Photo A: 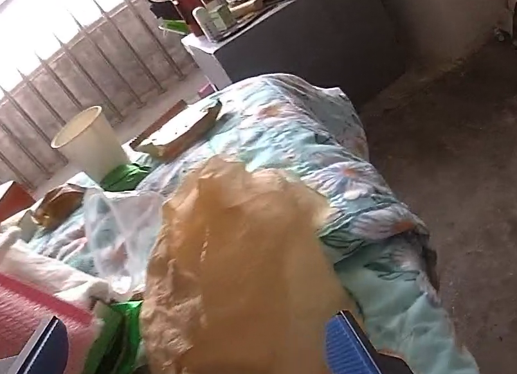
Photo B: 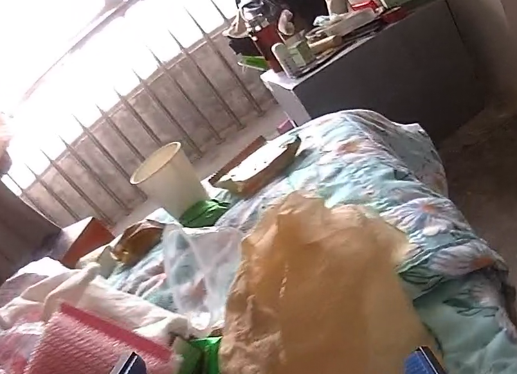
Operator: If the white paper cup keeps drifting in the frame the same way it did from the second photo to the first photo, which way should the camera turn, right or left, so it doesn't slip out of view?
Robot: left
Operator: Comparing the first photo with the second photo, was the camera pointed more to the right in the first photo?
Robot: yes
